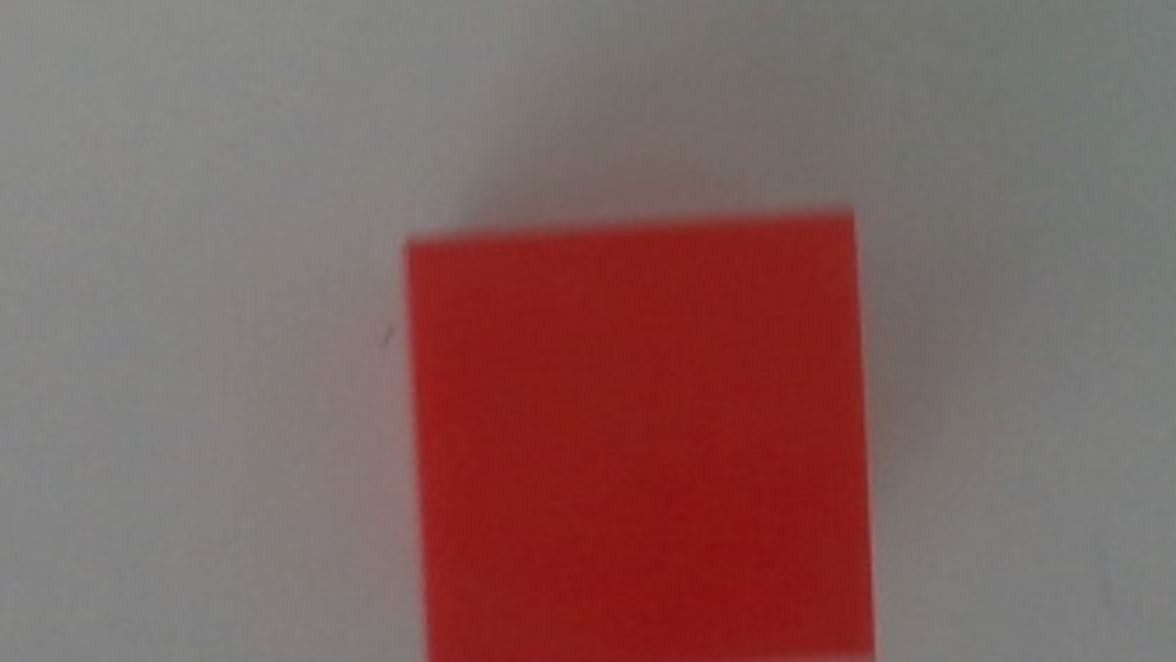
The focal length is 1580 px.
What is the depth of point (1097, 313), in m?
0.231
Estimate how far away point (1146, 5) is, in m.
0.231
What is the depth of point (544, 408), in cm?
16.9
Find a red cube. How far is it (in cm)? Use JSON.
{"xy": [642, 450], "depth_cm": 17.0}
